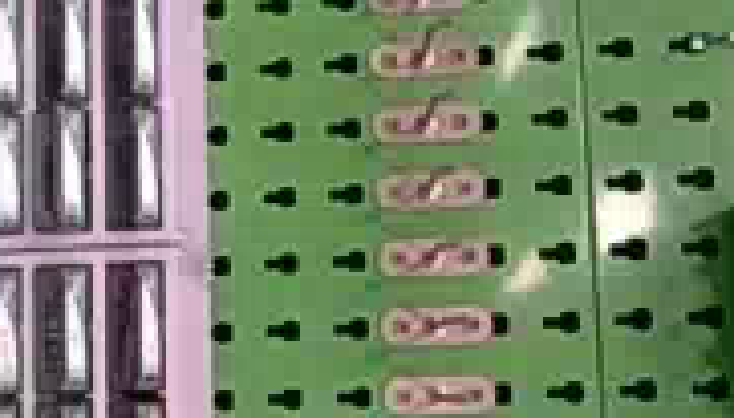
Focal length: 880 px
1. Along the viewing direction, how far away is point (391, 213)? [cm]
It's 65.9 centimetres away.
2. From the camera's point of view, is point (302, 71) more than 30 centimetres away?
Yes
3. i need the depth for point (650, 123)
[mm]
About 680 millimetres.
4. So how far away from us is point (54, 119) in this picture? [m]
About 0.500 metres.
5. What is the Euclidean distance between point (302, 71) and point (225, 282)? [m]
~0.170 metres
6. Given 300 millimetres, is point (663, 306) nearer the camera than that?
No
